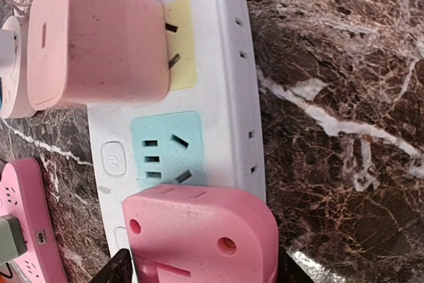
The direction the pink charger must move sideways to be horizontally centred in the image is right.
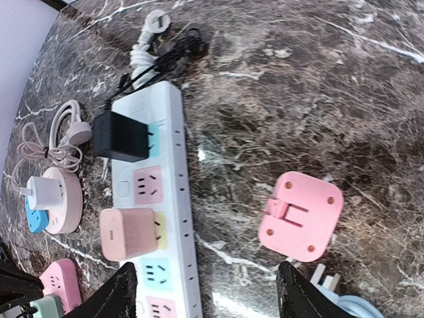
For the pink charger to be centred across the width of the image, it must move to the left.
